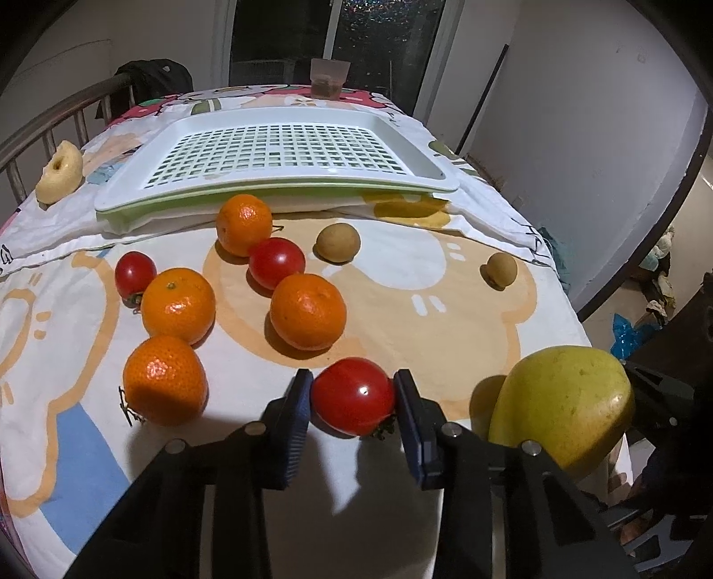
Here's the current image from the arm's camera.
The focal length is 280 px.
**If this were one lens of a stereo pair, which would show the smaller disparity between left and right images: the cup or the red tomato at (353, 395)?**
the cup

**For an observer way out past the red tomato at (353, 395) and the cup, facing the camera, which would be the foreground object, the cup or the red tomato at (353, 395)?**
the cup

